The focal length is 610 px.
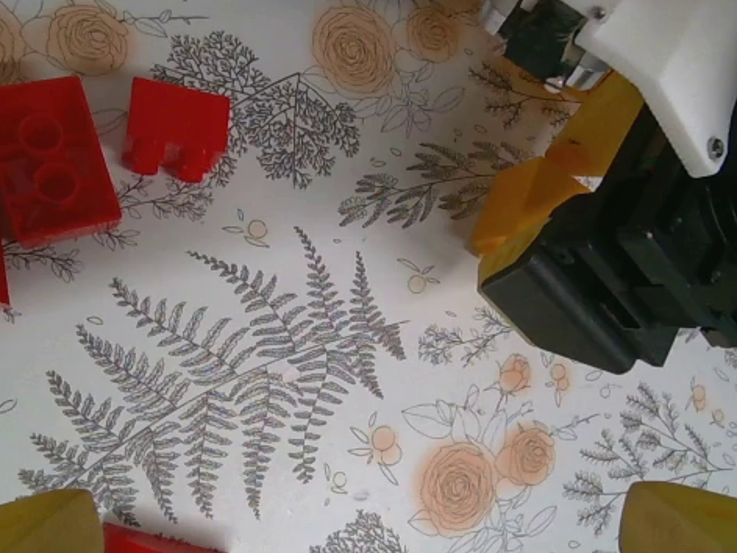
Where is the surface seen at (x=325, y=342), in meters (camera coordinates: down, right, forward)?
(0.027, -0.017, 0.245)

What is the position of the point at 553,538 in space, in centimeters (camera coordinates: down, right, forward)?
(12.3, 8.7, 28.6)

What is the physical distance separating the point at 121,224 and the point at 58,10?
79mm

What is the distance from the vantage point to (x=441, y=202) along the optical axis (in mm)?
275

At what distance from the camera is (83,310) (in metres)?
0.207

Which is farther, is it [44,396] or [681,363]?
[681,363]

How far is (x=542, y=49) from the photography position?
0.560 ft

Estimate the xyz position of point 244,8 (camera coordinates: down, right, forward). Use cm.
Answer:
(-10.7, -5.0, 24.3)

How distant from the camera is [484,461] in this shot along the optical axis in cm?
27.2

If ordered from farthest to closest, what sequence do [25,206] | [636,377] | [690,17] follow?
[636,377] > [25,206] > [690,17]

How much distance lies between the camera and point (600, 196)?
0.179m

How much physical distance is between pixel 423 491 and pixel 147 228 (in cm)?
15.6

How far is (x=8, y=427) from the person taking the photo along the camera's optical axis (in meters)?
0.194

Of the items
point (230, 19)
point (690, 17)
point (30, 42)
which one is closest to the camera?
point (690, 17)

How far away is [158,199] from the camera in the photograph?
22.2 cm

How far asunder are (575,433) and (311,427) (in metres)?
0.137

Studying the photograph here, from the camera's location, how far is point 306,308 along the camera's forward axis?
0.243m

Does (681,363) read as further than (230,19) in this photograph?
Yes

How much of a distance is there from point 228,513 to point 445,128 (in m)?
0.187

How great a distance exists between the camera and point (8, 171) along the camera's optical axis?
0.181 metres

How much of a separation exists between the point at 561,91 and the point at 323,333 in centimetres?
17.2

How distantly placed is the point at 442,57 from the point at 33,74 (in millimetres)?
171
